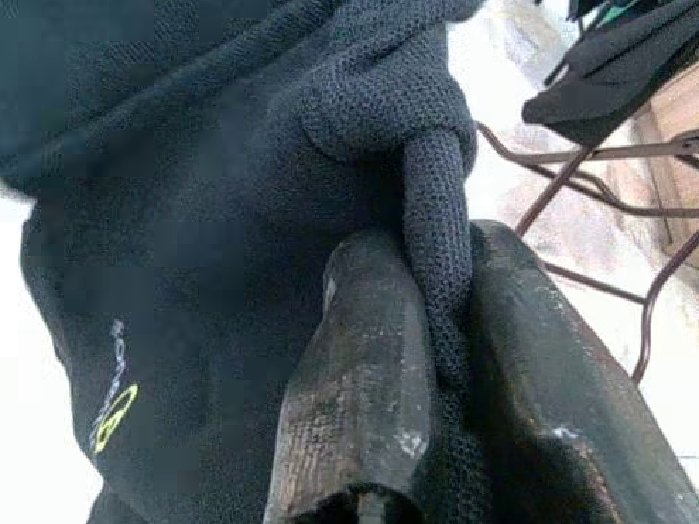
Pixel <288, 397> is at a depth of 62 millimetres.
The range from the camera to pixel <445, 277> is 72 millimetres.
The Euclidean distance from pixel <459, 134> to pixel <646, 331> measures 1248 millimetres.
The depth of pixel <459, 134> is 80 millimetres.
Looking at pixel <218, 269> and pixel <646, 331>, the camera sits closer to pixel <218, 269>.
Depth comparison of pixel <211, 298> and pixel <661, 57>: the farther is pixel <661, 57>.
